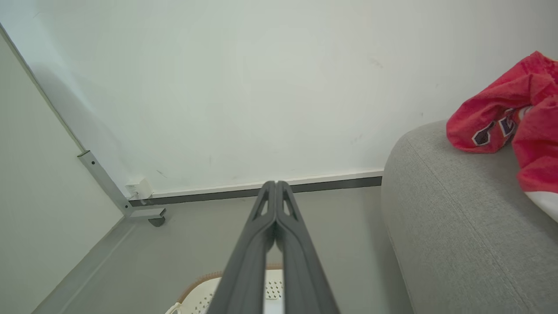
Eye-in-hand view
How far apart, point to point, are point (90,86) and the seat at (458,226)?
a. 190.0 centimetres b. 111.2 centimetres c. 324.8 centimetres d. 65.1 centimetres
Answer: b.
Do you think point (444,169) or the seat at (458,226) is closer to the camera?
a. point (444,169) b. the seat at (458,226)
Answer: b.
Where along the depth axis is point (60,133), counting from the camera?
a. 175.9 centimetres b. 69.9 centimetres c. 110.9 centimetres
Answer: b.
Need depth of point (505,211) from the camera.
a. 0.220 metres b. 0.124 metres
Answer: a.
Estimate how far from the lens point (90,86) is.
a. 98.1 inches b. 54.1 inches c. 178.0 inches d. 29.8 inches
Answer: d.
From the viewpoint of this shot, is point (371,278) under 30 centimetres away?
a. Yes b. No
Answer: b.
